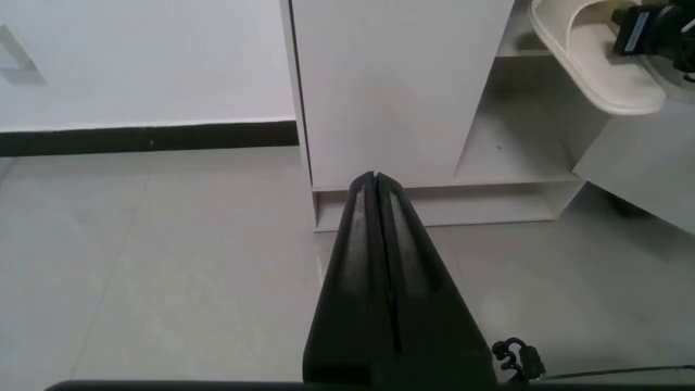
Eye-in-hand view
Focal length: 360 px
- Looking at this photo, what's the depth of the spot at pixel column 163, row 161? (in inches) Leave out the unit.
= 35.6
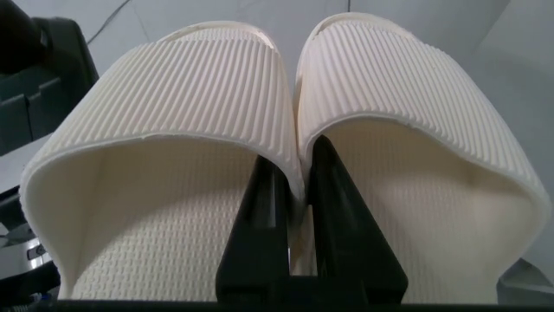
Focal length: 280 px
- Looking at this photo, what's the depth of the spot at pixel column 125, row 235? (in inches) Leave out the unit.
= 4.5
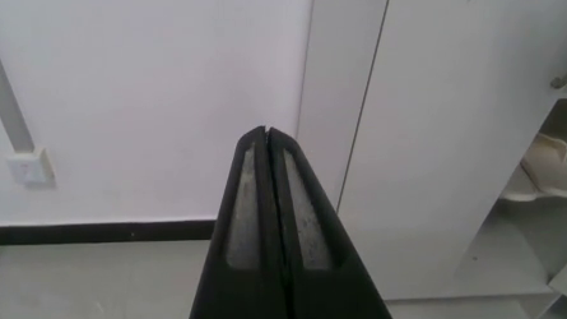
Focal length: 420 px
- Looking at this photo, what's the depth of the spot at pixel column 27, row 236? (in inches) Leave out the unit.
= 40.5
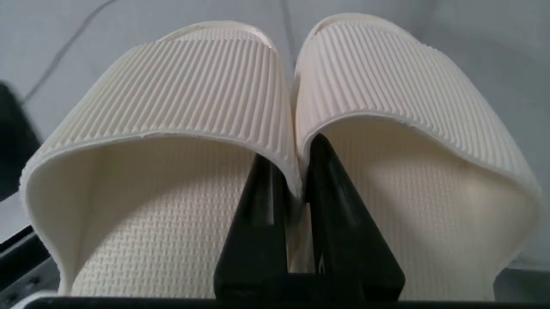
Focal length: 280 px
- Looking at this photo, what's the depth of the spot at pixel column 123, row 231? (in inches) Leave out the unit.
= 4.4
